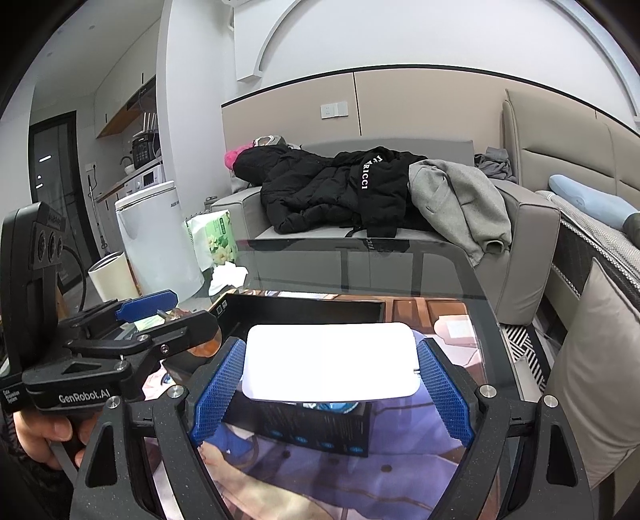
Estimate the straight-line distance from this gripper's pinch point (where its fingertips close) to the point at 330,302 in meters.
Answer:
0.103

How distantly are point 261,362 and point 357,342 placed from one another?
0.048 m

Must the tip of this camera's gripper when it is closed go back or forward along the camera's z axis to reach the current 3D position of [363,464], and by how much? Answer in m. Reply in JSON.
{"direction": "forward", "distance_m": 0.022}

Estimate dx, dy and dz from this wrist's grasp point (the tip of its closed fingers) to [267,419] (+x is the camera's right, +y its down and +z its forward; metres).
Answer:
(-0.047, 0.066, 0.022)

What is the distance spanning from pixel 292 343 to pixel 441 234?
0.760 metres

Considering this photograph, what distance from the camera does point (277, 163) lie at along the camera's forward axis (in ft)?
3.499

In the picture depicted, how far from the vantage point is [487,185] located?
68.9cm

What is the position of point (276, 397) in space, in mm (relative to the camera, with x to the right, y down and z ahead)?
(-26, 56, 103)

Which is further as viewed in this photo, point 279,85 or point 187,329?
point 279,85

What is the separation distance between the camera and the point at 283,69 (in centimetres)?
120.5

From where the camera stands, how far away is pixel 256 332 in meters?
0.121

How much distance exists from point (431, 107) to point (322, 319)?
1423 mm

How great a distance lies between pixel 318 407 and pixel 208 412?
0.078 m

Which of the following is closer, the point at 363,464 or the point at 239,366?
the point at 239,366

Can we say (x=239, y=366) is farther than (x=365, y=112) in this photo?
No

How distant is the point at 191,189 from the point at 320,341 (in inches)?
63.96

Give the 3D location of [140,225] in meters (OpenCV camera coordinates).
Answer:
(-0.327, -0.089, 0.320)

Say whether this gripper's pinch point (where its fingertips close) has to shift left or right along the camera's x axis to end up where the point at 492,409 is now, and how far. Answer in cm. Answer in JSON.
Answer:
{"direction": "right", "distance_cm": 5.1}

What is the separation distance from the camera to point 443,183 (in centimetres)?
74.3

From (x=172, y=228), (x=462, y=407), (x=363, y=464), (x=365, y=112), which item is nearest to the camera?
(x=462, y=407)

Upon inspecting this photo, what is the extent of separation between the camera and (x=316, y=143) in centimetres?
132.5

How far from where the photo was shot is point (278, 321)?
261 millimetres

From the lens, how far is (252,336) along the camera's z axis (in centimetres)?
11.9

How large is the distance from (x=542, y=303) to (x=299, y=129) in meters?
1.683

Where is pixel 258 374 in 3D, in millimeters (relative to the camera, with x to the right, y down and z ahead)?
(-35, 46, 108)

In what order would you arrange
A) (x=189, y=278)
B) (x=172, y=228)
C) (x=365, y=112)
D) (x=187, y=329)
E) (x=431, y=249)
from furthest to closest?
(x=365, y=112), (x=431, y=249), (x=189, y=278), (x=172, y=228), (x=187, y=329)

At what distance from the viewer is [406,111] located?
1.128 m
